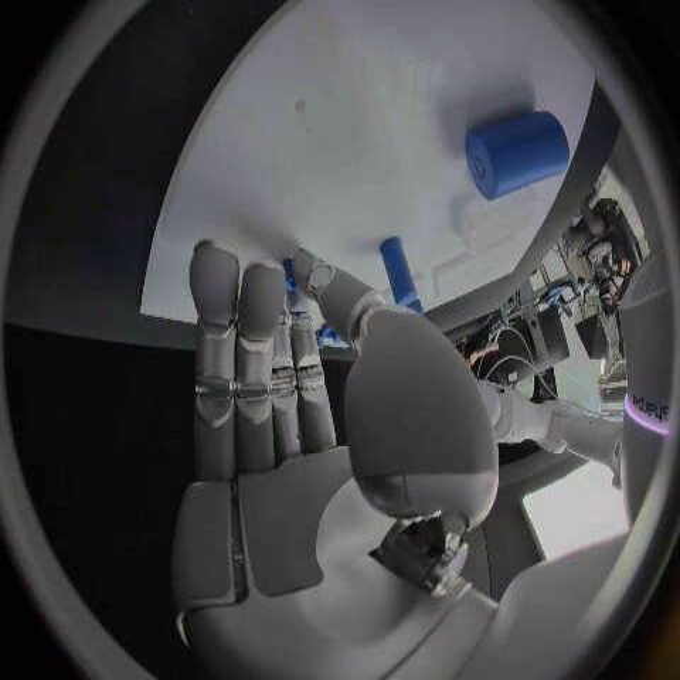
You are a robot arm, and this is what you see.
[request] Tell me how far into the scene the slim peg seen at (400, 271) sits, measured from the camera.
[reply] 12.2 centimeters
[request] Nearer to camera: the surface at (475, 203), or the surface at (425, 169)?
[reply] the surface at (425, 169)
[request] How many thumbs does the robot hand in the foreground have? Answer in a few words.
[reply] Just one thumb
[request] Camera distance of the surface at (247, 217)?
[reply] 9.3 centimeters
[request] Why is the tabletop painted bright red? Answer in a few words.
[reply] It isn't red; it's whitish
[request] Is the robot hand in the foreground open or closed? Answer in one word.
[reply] Open
